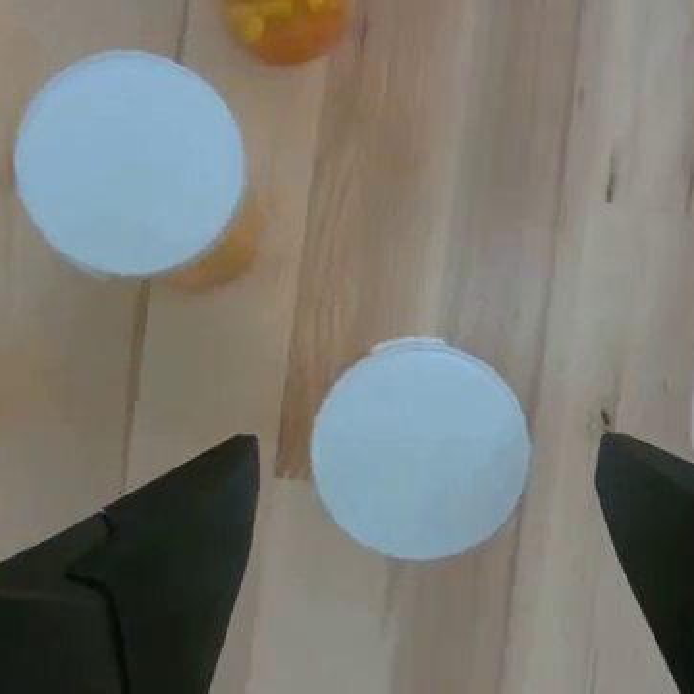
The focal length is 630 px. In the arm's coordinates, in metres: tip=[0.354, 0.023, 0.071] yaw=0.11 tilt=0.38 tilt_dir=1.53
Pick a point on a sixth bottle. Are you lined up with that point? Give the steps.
Sixth bottle: at (421, 450)
Spot straight below the gripper: (418, 443)
Error right in the picture ≈ 0.001 m
Error up in the picture ≈ -0.001 m
Picture right, in the arm's axes = (cos(yaw), sin(yaw)) = (cos(0.11), sin(0.11)) = (0.994, 0.110)
Picture up, in the arm's axes = (-sin(yaw), cos(yaw)) = (-0.110, 0.994)
Move = error right * picture right + error up * picture up = 0.001 * (0.994, 0.110) + (-0.001) * (-0.110, 0.994) = (0.001, -0.001) m
Target = tip + move = (0.354, 0.023) + (0.001, -0.001) = (0.355, 0.022) m
Length of the move = sqrt(0.001^2 + (-0.001)^2) = 0.001 m
Lined up (within 0.02 m)? 0.001 < 0.02, so yes
